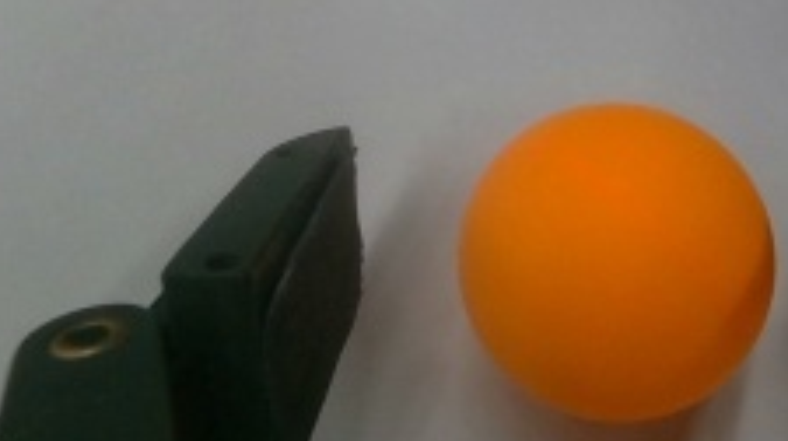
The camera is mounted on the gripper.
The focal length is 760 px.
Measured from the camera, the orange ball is 82 mm away.
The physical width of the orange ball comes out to 38 mm.
